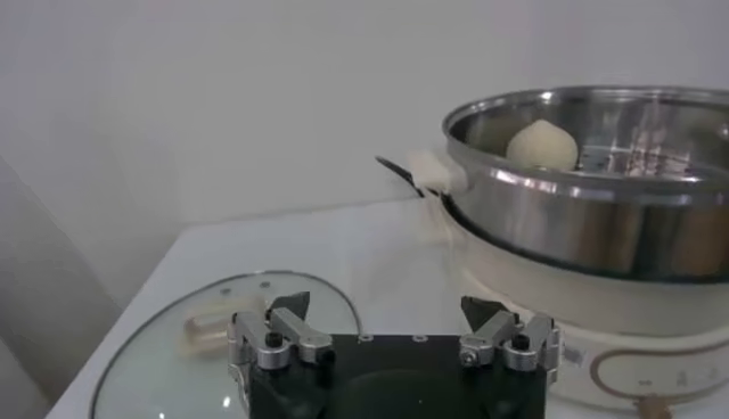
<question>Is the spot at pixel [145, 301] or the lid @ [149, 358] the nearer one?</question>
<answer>The lid @ [149, 358].</answer>
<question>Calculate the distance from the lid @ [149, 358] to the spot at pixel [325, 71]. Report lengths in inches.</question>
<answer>18.5 in.</answer>
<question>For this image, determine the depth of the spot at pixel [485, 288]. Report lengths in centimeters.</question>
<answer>35.3 cm.</answer>
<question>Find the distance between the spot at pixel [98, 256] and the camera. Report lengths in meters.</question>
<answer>0.713 m.</answer>
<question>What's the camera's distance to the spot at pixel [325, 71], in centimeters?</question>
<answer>60.5 cm.</answer>
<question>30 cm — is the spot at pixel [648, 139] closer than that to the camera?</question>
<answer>No.</answer>
